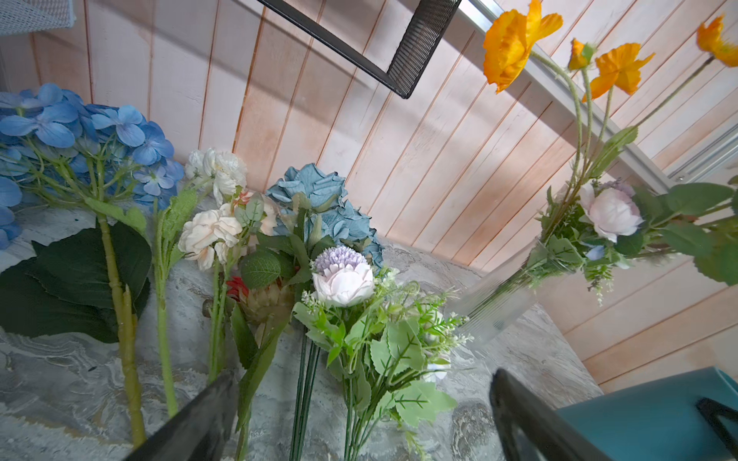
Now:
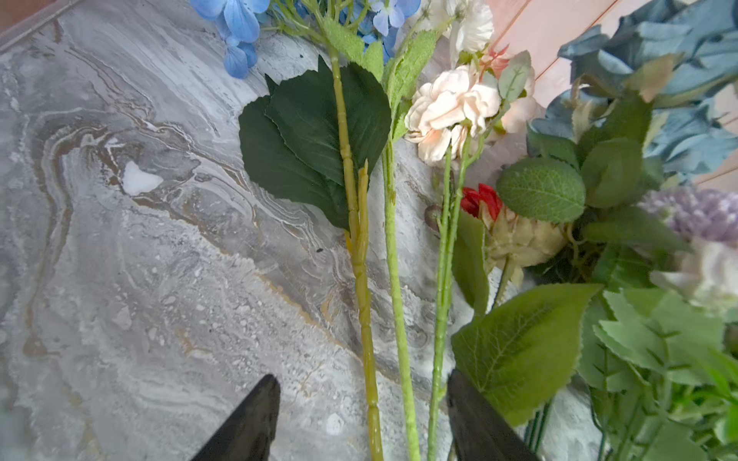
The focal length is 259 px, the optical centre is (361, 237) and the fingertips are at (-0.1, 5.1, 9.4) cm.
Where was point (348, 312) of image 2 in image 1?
[125, 411]
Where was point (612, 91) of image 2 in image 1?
[294, 209]
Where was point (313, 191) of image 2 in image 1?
[80, 321]
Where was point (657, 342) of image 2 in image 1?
[322, 332]
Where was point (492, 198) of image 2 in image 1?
[243, 283]
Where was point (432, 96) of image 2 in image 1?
[191, 229]
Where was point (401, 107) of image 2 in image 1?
[174, 239]
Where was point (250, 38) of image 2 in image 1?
[5, 222]
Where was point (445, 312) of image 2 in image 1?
[214, 373]
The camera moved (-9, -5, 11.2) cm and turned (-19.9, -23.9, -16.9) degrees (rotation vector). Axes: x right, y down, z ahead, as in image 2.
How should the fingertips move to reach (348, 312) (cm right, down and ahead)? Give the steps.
In image 1: (125, 411)
Lens distortion: small
With the camera's turn undone = (125, 411) rotated by (19.9, 23.9, 16.9) degrees = (271, 241)
Parallax in x = 271 - 348 = -77 px
Pixels from centre = 271 - 361 = -90 px
Depth = (focal length * move right - pixels from centre * move ahead) / parallax = (259 * (-9) - (-90) * 11.2) / (-77) = (-2331 - (-1008)) / (-77) = -1323 / (-77) = 17.2 cm
Right of the camera: about -0.9 cm
Down from the camera: about 4.6 cm
Offset = (right, down, depth) - fingertips = (-0.9, 4.6, 17.2) - (-0.1, 5.1, 9.4) = (-0.8, -0.5, 7.8) cm
If I closed now, would that point be between the fingertips? no
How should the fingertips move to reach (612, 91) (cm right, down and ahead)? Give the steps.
In image 1: (294, 209)
Lens distortion: small
With the camera's turn undone = (294, 209) rotated by (19.9, 23.9, 16.9) degrees = (429, 107)
Parallax in x = 429 - 612 = -183 px
Pixels from centre = 429 - 361 = 68 px
Depth = (focal length * move right - pixels from centre * move ahead) / parallax = (259 * (-9) - 68 * 11.2) / (-183) = (-2331 - 761.6) / (-183) = -3092.6 / (-183) = 16.9 cm
Right of the camera: about 16.5 cm
Down from the camera: about -9.0 cm
Offset = (right, down, depth) - fingertips = (16.5, -9.0, 16.9) - (-0.1, 5.1, 9.4) = (16.6, -14.1, 7.5) cm
If I closed now, would that point be between the fingertips? no
